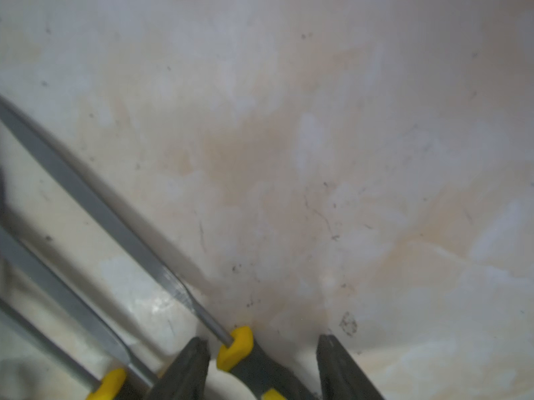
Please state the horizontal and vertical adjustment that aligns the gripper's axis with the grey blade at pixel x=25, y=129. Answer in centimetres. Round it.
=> Shift 8 centimetres to the left and 8 centimetres up.
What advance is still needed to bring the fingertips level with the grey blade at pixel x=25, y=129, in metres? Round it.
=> 0.01 metres in the pointing direction.
